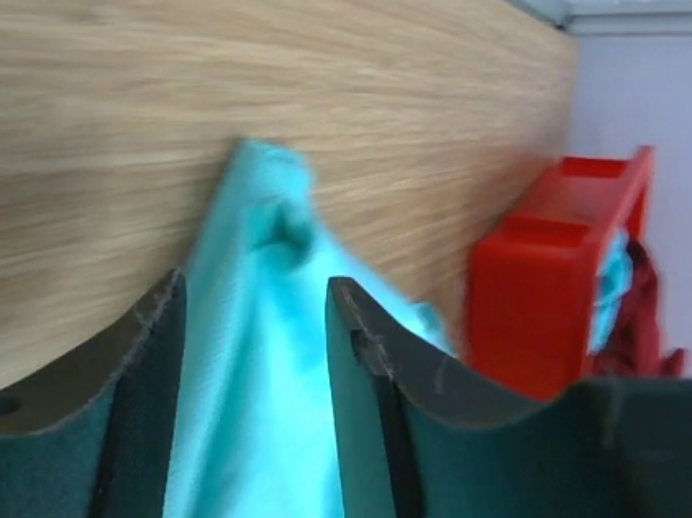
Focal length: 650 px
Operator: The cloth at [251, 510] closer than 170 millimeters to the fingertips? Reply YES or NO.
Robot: YES
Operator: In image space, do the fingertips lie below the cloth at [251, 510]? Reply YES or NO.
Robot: NO
